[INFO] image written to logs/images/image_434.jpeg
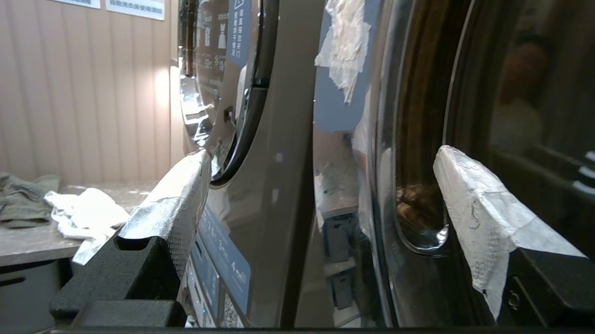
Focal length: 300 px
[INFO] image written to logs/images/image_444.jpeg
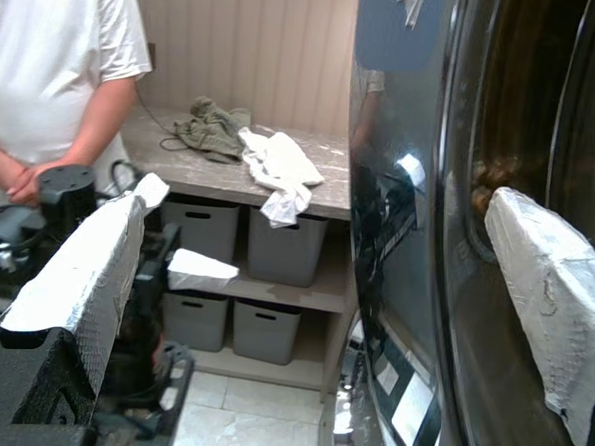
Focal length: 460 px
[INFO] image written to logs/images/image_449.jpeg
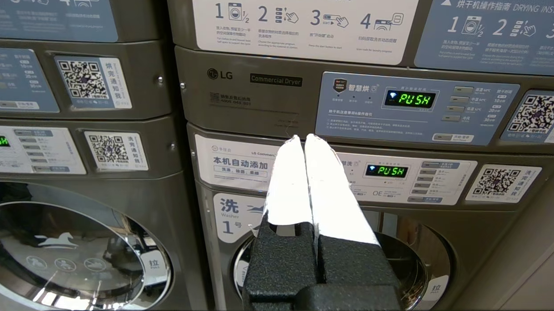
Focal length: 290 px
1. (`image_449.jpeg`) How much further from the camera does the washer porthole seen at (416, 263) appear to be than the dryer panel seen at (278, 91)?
Approximately 25.3cm.
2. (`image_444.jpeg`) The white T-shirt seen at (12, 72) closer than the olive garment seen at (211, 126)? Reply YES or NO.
YES.
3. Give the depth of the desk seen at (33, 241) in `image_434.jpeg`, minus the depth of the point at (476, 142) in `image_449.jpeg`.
46.1cm.
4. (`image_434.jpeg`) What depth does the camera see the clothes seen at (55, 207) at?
Approximately 103.1cm.
